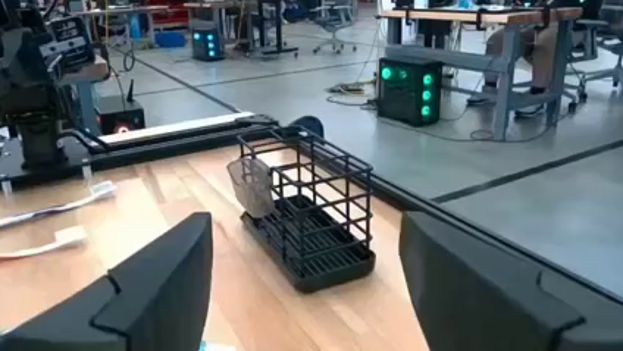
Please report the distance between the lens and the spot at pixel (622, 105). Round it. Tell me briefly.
13 feet.

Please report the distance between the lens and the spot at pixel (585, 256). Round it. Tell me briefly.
7 feet.

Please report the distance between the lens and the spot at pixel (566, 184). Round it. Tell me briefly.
9 feet.

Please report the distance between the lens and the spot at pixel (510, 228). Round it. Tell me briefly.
7 feet.

